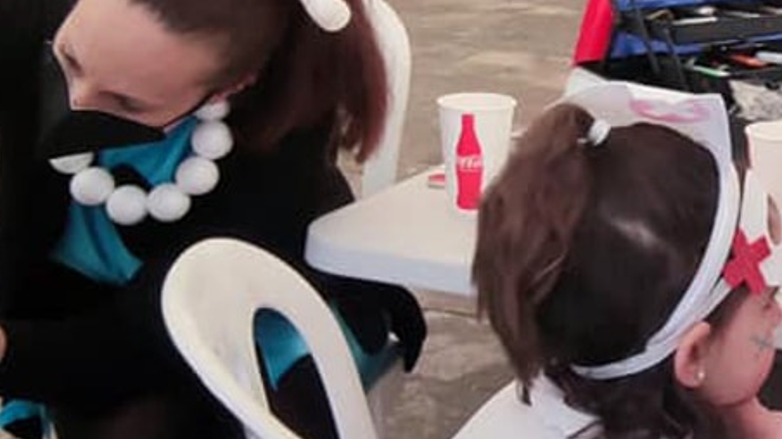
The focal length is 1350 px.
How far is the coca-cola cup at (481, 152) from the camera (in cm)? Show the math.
Opposite edges: (473, 91), (473, 213)
Physical size ≈ 14.7 cm
Apparent size = 213 - 91 = 122 px
Distance from the camera = focal length × physical size / apparent size = 1350 × 14.7 / 122 = 162.7 cm
